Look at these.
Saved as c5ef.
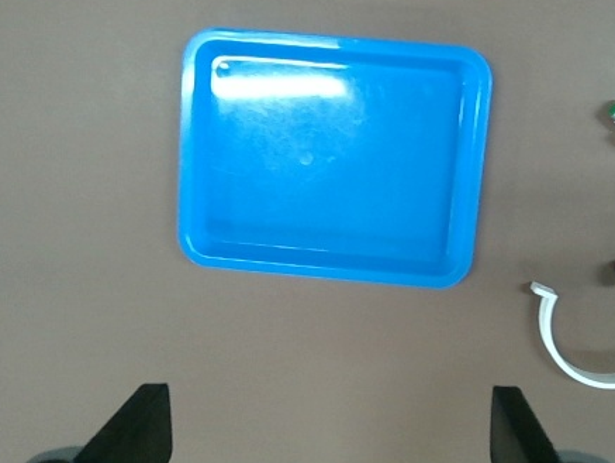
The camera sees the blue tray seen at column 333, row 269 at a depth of 0.62 m.
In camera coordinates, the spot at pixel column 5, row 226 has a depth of 0.69 m.
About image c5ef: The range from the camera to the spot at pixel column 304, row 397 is 0.68 m.
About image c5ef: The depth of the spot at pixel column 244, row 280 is 0.66 m.
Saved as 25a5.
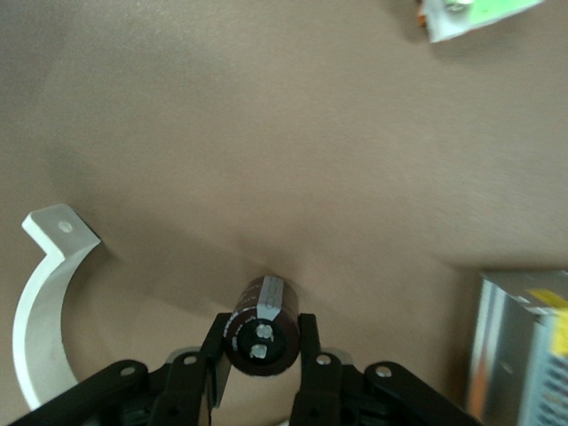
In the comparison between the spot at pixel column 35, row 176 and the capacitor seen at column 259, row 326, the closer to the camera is the capacitor seen at column 259, row 326.
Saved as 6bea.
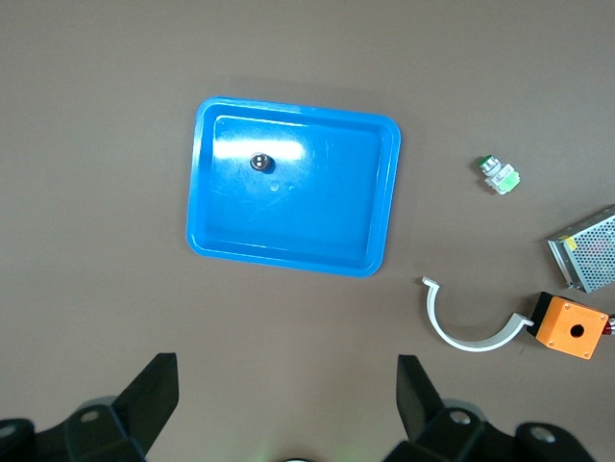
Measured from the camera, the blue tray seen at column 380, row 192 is 0.61 m away.
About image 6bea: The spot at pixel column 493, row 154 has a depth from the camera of 0.61 m.
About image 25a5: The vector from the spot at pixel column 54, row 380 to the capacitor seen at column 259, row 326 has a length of 0.13 m.
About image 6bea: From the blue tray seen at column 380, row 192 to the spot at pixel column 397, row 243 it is 0.09 m.
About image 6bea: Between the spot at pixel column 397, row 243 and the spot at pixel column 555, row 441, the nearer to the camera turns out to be the spot at pixel column 555, row 441.
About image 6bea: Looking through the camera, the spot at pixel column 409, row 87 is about 0.60 m away.
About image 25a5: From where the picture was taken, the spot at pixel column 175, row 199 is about 0.16 m away.
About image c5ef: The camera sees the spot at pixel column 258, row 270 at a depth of 0.63 m.
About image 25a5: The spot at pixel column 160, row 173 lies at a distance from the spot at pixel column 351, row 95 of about 0.09 m.
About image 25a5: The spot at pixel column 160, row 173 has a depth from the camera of 0.16 m.
